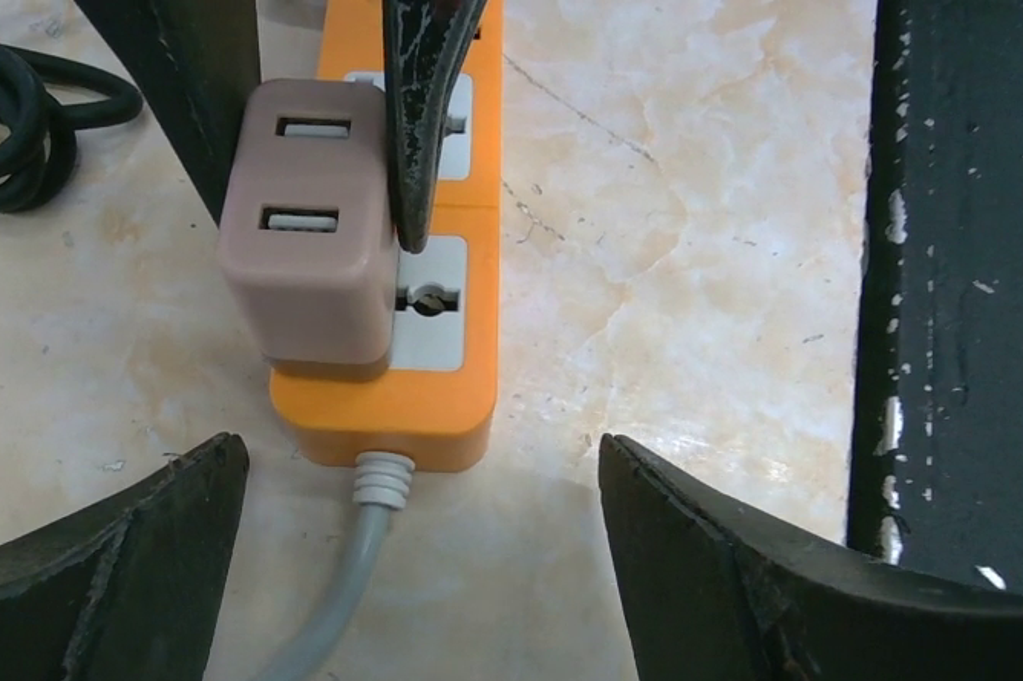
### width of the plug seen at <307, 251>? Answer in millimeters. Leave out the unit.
26

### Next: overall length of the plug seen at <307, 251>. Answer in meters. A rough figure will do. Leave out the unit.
0.05

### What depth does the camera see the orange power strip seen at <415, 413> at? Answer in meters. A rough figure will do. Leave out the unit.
0.14

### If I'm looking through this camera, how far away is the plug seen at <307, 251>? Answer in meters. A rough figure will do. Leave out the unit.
0.10

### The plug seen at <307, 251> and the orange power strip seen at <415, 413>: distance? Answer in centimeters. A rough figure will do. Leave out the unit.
5

